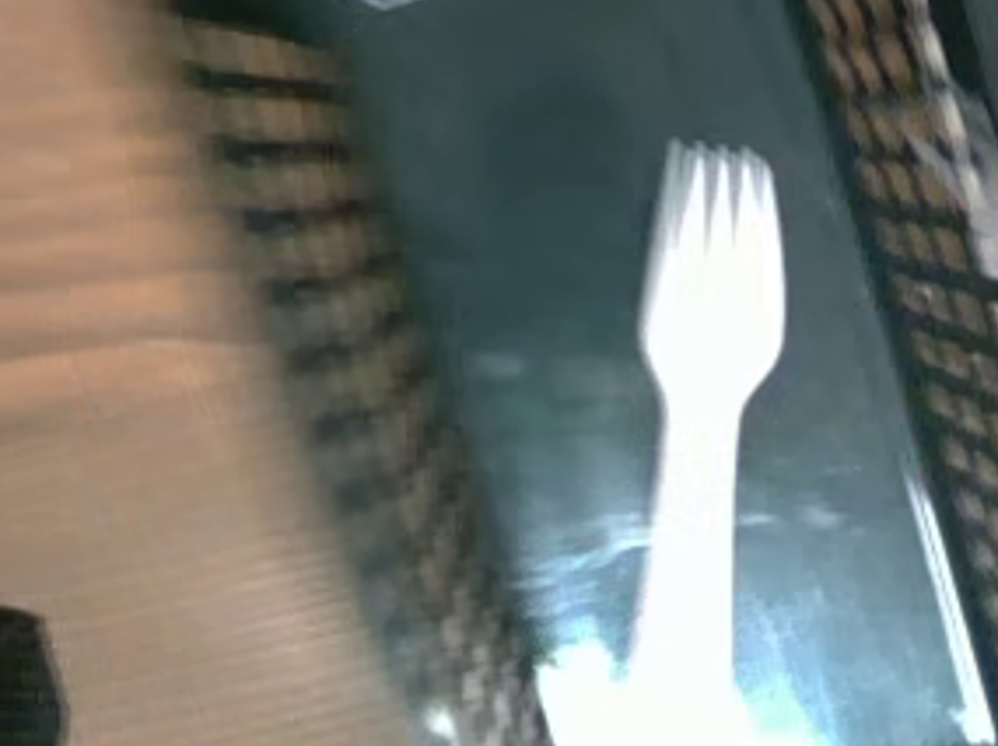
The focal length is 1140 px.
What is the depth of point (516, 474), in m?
0.268
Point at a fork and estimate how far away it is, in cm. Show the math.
Position in the image: (716, 246)
Edge pixels: (697, 703), (719, 147)
Apparent size = √((719 − 697)² + (703 − 147)²) = 556 px
Real size ≈ 13.3 cm
Distance = focal length × real size ÷ apparent size = 1140 × 13.3 ÷ 556 = 27.3 cm
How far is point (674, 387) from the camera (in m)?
0.265
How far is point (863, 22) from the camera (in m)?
0.216
